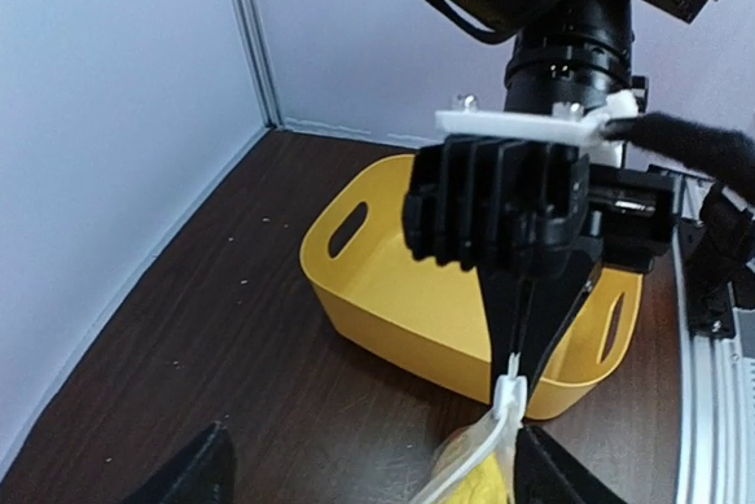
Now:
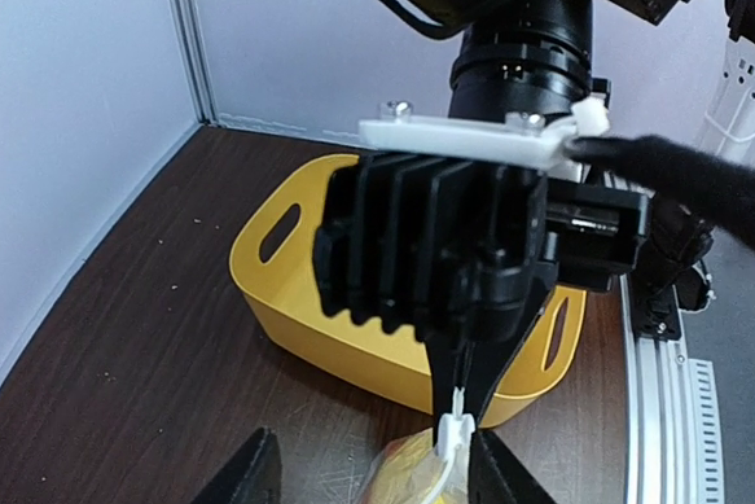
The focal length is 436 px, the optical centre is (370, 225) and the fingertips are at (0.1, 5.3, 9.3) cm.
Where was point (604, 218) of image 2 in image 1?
[643, 199]
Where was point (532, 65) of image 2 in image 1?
[577, 65]
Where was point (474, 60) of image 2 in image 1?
[525, 61]
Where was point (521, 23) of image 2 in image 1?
[564, 28]
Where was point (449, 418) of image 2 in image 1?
[504, 379]
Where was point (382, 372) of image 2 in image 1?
[446, 361]
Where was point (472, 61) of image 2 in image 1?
[523, 62]
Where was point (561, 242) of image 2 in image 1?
[605, 221]
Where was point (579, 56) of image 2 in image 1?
[619, 56]
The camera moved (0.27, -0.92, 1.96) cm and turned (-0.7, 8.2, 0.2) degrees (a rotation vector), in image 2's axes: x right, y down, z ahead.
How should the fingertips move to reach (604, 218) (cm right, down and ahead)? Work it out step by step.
Match in image 1: (643, 199)
Lens distortion: too large to triangulate
Depth by eye ≈ 12.0 cm
Right of the camera ≈ 7.1 cm
Down from the camera ≈ -0.2 cm
Offset = (right, down, depth) − fingertips = (7.1, -0.2, 12.0) − (0.1, 5.3, 9.3) = (7.0, -5.5, 2.7) cm
Between the fingers? no
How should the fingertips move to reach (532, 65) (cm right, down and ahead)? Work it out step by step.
Match in image 1: (577, 65)
Lens distortion: too large to triangulate
Depth by eye ≈ 13.8 cm
Right of the camera ≈ 5.7 cm
Down from the camera ≈ -5.6 cm
Offset = (right, down, depth) − fingertips = (5.7, -5.6, 13.8) − (0.1, 5.3, 9.3) = (5.6, -10.9, 4.5) cm
Between the fingers? no
